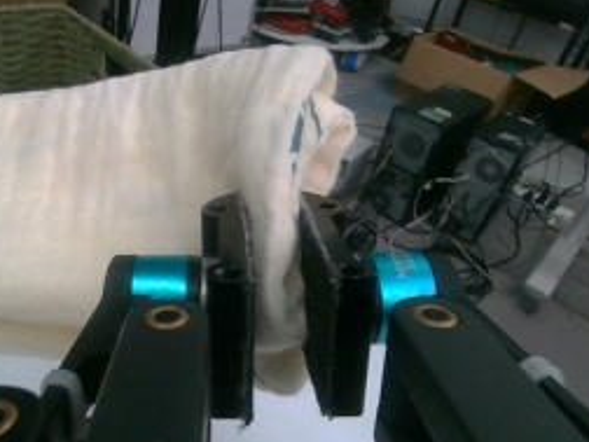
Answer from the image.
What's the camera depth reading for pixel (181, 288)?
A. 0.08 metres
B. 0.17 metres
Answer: A
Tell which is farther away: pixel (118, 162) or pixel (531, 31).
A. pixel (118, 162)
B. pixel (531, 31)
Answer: B
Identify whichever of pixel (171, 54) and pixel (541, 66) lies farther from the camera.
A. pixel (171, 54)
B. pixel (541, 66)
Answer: B
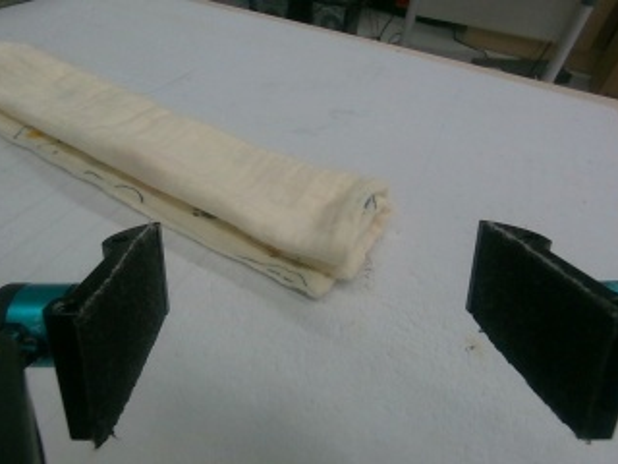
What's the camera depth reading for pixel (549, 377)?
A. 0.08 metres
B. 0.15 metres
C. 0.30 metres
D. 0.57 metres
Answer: A
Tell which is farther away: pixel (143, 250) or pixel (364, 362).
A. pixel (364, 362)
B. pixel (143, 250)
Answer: A
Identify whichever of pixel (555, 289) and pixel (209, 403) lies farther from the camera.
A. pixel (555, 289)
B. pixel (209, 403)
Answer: B
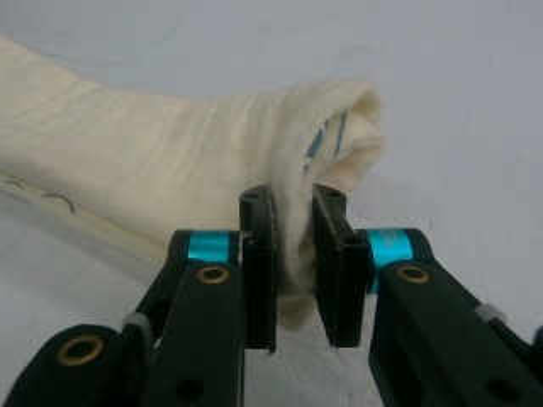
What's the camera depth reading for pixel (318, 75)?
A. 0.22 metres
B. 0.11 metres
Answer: A
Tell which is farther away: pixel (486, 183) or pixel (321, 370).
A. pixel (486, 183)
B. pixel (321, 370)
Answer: A
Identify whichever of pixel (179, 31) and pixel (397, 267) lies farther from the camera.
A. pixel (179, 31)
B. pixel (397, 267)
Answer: A
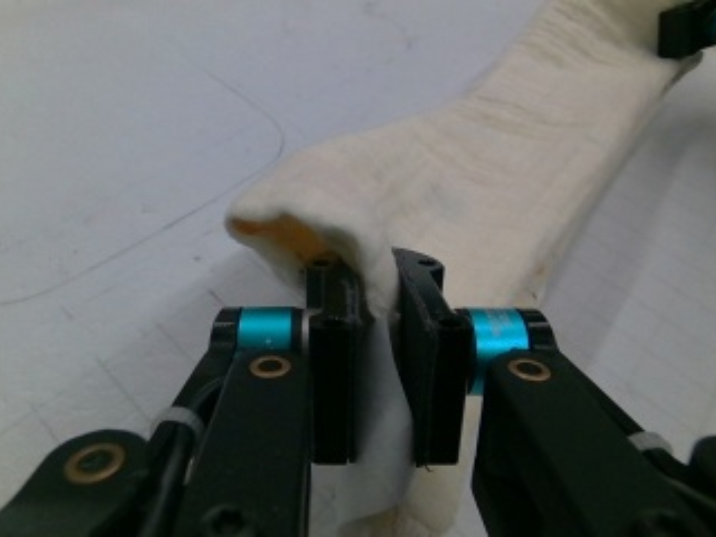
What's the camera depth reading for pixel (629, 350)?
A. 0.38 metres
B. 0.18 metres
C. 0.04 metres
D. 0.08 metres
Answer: B
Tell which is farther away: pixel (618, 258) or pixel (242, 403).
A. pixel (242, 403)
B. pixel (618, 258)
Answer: B
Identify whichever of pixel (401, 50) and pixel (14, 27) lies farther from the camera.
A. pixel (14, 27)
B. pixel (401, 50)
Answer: B
